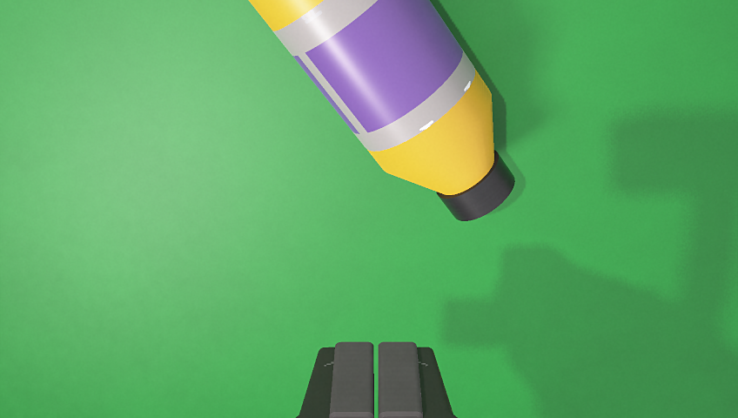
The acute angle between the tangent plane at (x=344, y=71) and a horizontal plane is 18 deg.
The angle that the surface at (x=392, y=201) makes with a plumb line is 90 deg.
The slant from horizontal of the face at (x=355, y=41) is 4 deg.
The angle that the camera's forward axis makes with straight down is 31 deg.
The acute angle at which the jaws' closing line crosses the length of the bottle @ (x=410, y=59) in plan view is 54 deg.
